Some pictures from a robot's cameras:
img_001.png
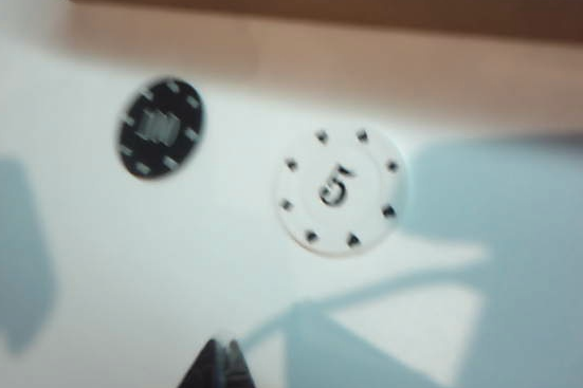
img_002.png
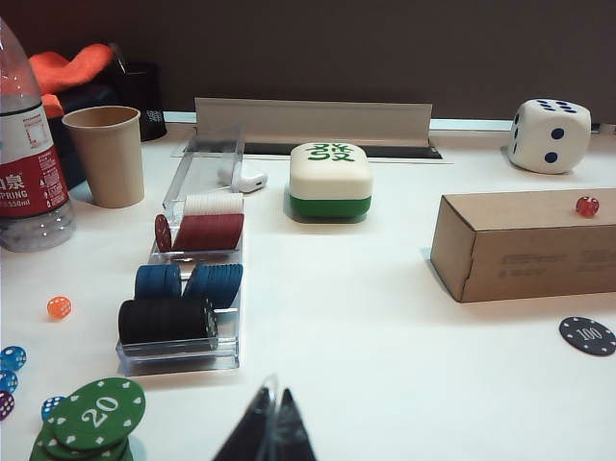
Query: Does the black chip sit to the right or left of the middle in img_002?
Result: right
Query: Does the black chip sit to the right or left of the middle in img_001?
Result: left
